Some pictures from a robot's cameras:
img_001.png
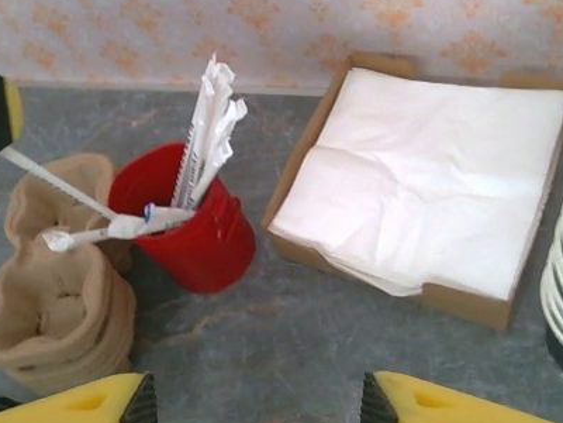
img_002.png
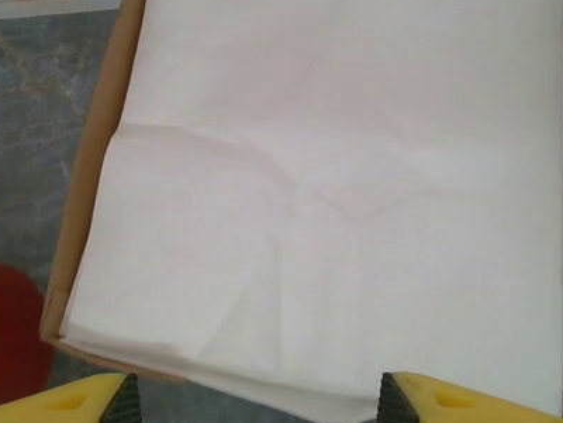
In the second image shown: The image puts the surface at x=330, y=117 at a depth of 9.8 inches.
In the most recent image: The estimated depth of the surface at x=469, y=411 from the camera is 3.0 inches.
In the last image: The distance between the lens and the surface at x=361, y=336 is 8.8 inches.
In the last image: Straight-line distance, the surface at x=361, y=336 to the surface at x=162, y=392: 4.3 inches.
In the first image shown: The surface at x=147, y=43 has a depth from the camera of 25.8 inches.
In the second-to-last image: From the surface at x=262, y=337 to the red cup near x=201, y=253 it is 3.7 inches.
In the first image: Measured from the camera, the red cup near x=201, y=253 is 18.2 inches away.
